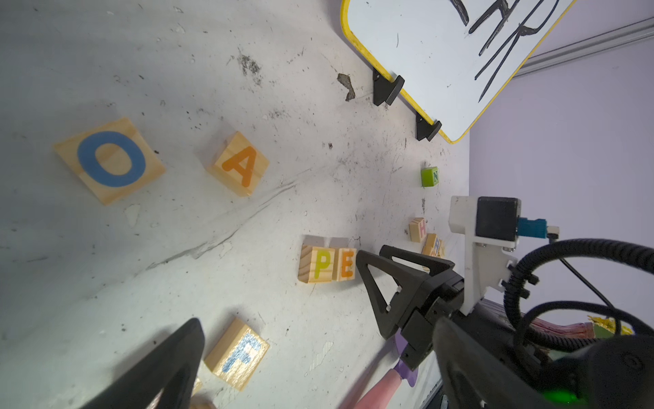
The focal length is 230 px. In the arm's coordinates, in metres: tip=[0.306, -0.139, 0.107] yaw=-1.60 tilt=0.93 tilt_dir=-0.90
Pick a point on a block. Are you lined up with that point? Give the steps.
Block: pixel (240, 165)
Going straight down, the gripper lands at: (227, 287)
Gap right in the picture ≈ -0.001 m
Gap up in the picture ≈ 0.077 m
Picture right, in the arm's axes = (cos(yaw), sin(yaw)) = (cos(-1.60), sin(-1.60)) = (-0.029, -1.000)
Picture up, in the arm's axes = (-sin(yaw), cos(yaw)) = (1.000, -0.029)
Move = gap right * picture right + gap up * picture up = -0.001 * (-0.029, -1.000) + 0.077 * (1.000, -0.029) = (0.077, -0.001) m
Goal = tip + move = (0.306, -0.139) + (0.077, -0.001) = (0.383, -0.140) m
Length of the move = sqrt(0.077^2 + (-0.001)^2) = 0.077 m
Lined up (within 0.02 m)? 0.077 >= 0.02, so no
